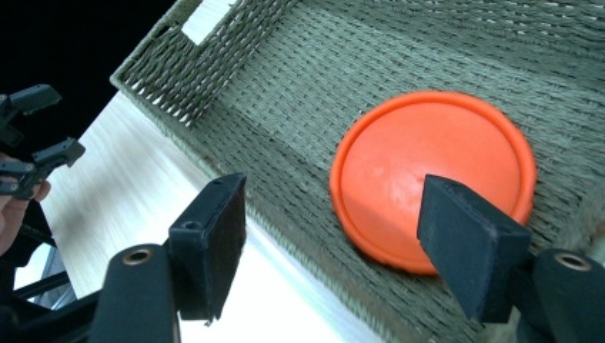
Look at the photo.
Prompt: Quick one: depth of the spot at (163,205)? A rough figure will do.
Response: 39 cm

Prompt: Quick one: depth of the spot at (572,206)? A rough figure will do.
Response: 21 cm

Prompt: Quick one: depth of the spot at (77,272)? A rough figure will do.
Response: 41 cm

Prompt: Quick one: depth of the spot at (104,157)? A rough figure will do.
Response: 48 cm

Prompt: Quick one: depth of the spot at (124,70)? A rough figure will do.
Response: 31 cm

